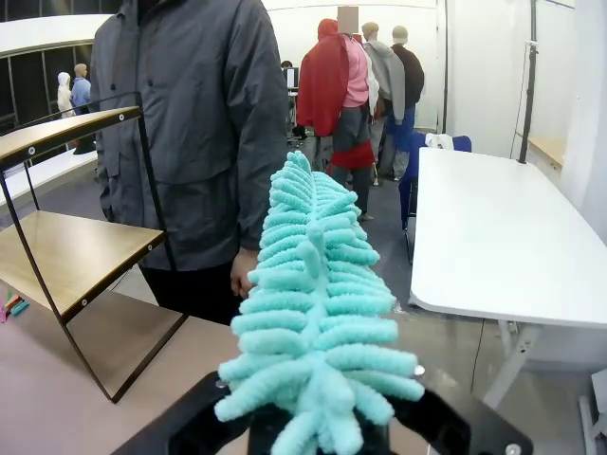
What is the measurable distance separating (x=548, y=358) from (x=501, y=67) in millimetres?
2731

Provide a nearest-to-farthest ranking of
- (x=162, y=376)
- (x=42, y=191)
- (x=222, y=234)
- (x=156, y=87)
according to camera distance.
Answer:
(x=162, y=376)
(x=156, y=87)
(x=222, y=234)
(x=42, y=191)

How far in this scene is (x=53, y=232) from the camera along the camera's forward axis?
18.78 inches

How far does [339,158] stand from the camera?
2312 millimetres

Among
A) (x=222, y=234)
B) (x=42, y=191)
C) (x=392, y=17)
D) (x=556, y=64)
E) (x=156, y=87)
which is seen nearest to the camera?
(x=156, y=87)

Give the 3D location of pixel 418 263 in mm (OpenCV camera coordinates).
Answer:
(230, 52, 657)

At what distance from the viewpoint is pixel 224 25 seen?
1.737ft

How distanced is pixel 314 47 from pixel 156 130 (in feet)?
5.89

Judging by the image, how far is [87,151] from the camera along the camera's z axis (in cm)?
188.6

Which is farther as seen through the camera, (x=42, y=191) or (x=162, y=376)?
(x=42, y=191)

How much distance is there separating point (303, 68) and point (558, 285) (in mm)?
1980

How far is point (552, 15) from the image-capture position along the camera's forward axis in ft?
6.97

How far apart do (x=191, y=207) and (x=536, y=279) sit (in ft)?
2.37

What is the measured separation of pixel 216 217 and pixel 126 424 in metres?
0.44

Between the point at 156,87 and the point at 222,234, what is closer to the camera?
the point at 156,87

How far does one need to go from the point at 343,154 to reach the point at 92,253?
204.7cm

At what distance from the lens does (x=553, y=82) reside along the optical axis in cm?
245.4

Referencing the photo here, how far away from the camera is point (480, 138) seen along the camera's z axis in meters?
3.02

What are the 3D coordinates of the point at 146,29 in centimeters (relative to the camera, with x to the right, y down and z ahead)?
(-31.0, -40.8, 53.5)

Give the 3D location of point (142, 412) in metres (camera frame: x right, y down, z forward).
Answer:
(-0.210, 0.230, 0.371)

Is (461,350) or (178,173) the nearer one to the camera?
(178,173)

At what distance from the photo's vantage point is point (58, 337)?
478 millimetres

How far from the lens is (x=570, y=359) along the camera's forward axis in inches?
46.25
